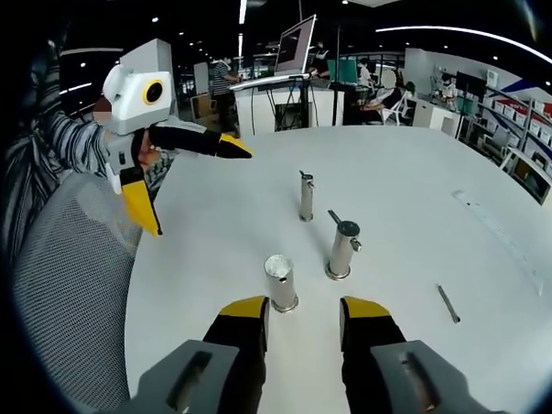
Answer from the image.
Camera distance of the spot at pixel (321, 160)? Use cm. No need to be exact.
39 centimetres
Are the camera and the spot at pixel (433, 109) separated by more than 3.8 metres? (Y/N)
N
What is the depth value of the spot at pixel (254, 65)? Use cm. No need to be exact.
336 centimetres
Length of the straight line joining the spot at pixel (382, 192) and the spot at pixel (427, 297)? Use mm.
192 millimetres
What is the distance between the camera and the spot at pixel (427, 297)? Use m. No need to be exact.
0.14 metres
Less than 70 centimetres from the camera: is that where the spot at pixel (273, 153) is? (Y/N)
Y
